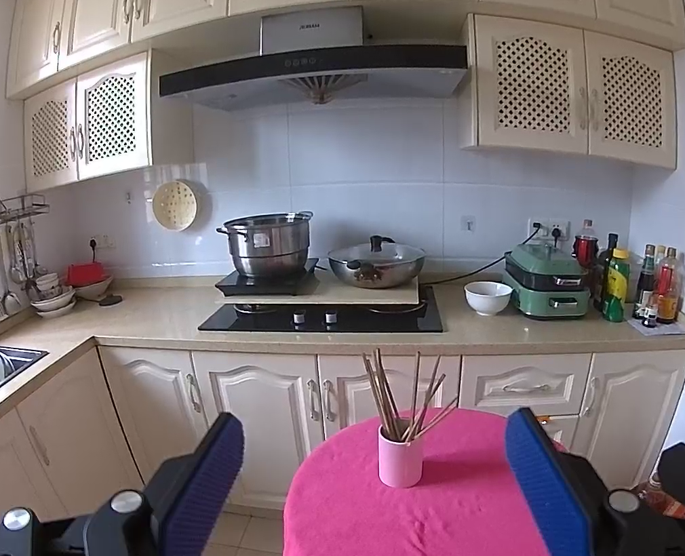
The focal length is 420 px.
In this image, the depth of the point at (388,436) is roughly 0.706m.
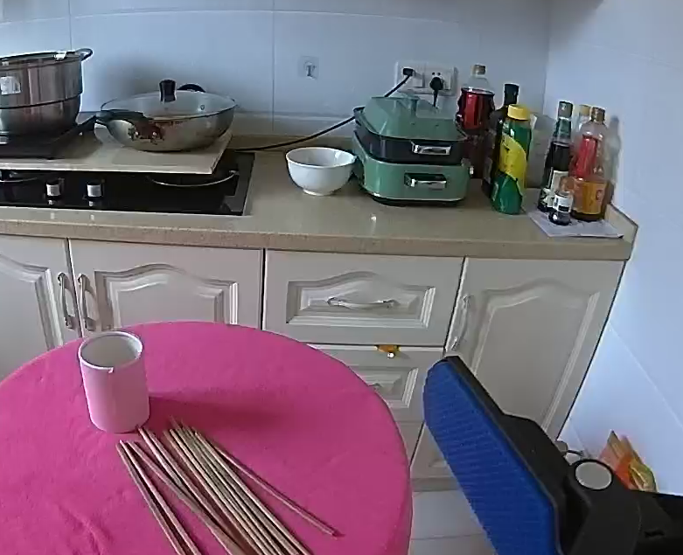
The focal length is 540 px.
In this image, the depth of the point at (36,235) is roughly 0.972m.
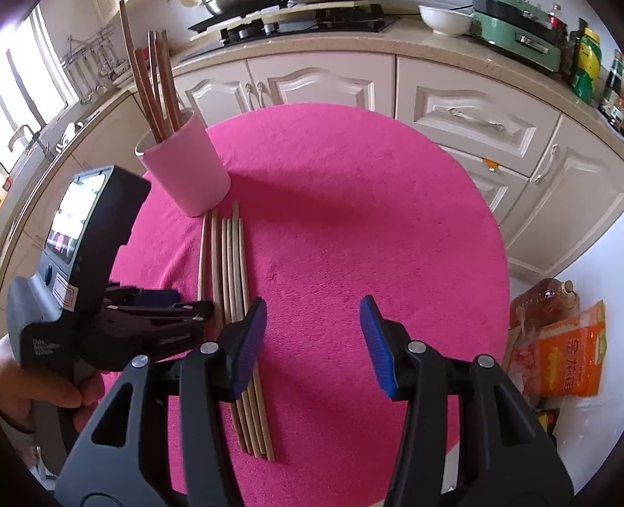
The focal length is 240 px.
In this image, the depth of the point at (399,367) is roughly 0.073m.
